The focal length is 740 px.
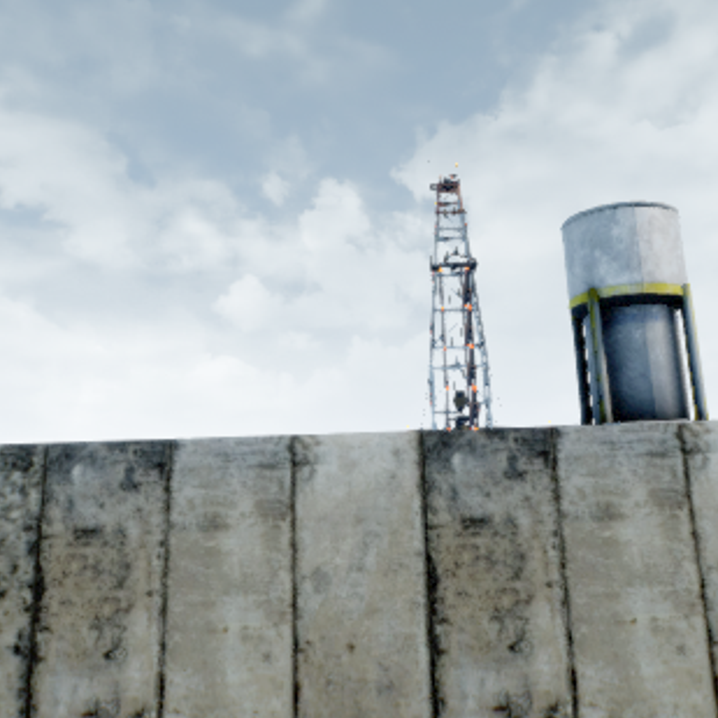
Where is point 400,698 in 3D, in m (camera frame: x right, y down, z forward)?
(0.39, 2.98, 6.85)

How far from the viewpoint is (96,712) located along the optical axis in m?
7.04

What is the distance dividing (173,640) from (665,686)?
4.41 m

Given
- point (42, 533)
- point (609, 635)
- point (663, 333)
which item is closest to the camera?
point (609, 635)

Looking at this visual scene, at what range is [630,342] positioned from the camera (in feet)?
81.8

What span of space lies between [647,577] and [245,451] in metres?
3.89

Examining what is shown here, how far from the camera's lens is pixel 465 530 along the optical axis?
23.1 feet

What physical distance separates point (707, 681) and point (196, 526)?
4.78 metres

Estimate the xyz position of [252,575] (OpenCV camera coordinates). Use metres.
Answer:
(-0.98, 1.98, 7.13)

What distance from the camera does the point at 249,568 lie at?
23.4ft

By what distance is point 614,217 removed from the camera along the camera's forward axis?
25.3 meters

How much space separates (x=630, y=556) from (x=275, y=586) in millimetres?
3271

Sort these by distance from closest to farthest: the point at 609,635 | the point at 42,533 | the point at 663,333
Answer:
the point at 609,635 < the point at 42,533 < the point at 663,333

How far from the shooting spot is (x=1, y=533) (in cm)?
738

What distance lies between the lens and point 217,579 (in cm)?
715

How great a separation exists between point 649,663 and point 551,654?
33.4 inches

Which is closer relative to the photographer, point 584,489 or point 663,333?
point 584,489

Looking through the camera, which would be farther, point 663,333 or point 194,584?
point 663,333

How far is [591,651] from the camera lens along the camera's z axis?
678cm

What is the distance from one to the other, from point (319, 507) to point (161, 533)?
1.52 m

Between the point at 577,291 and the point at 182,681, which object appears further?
the point at 577,291

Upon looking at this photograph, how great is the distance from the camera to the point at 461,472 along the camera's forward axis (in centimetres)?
712

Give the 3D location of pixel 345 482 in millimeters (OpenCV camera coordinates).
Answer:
(-116, 1143, 7198)
